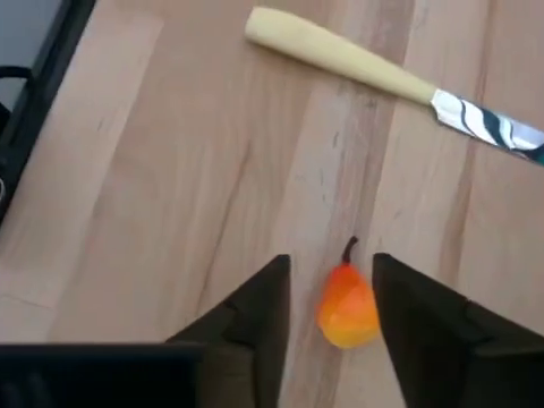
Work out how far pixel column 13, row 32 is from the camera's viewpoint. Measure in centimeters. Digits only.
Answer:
22.1
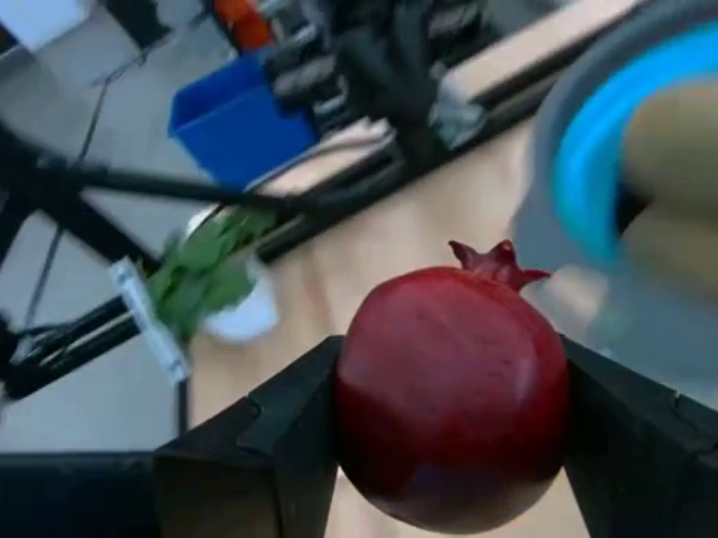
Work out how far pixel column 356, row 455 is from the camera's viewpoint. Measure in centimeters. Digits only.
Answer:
8.5
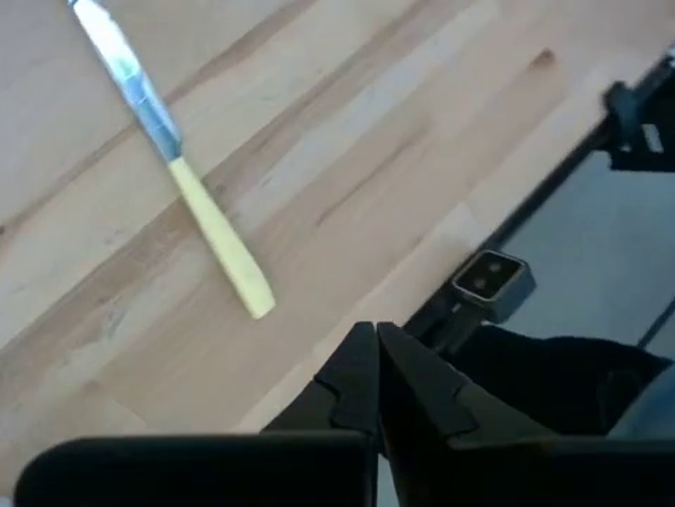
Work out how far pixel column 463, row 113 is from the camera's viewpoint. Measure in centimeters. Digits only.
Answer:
34.7
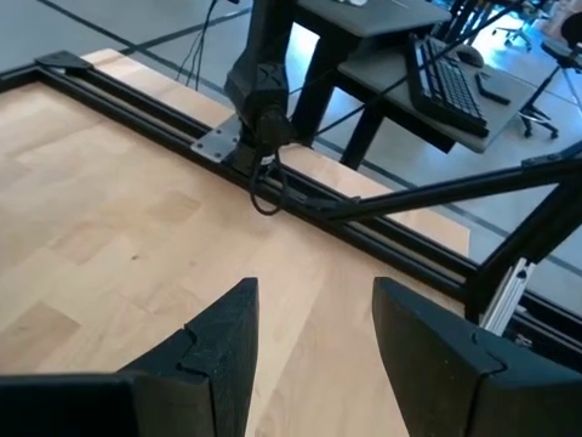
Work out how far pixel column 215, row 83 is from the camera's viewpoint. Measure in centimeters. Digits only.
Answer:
263.2
